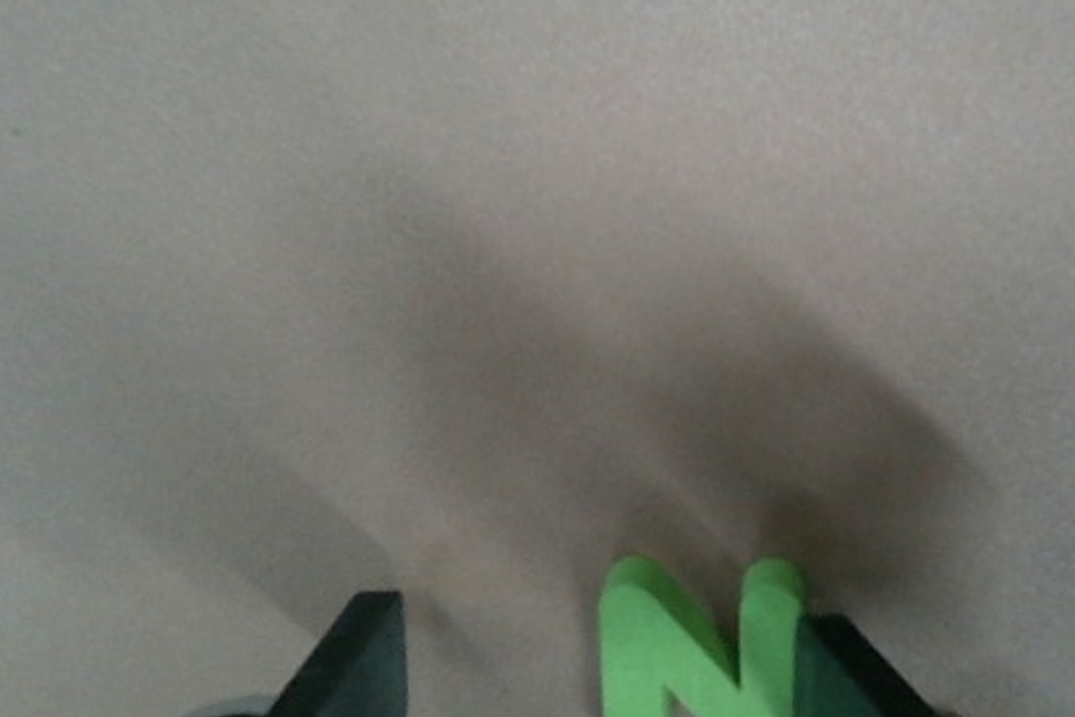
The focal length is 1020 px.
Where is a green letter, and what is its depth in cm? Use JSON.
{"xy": [663, 647], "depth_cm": 14.7}
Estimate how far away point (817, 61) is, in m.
0.135
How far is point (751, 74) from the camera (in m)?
0.137
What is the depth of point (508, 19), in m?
0.139
